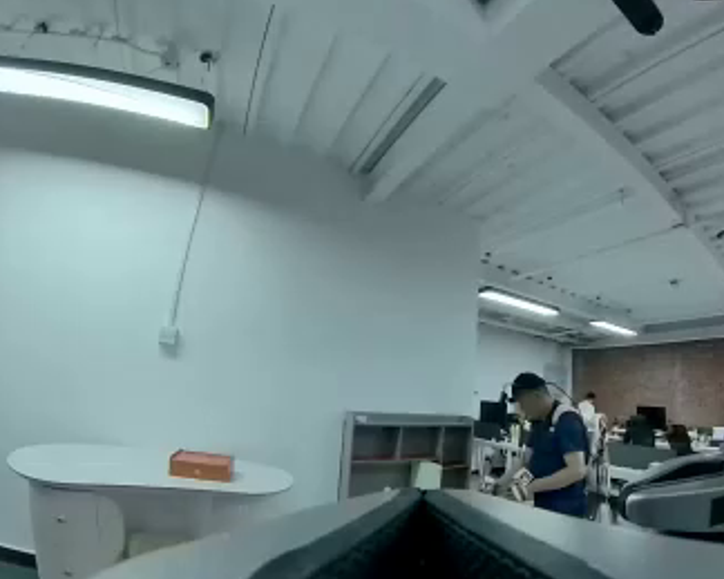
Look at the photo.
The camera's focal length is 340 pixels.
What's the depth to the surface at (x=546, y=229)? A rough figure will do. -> 99 inches.
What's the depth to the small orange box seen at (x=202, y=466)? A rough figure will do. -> 47 inches.
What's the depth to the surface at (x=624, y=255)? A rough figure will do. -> 103 inches.
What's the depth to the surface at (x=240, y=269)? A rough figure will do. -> 72 inches.
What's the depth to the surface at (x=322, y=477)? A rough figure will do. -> 69 inches.
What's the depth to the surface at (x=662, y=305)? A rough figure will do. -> 139 inches.
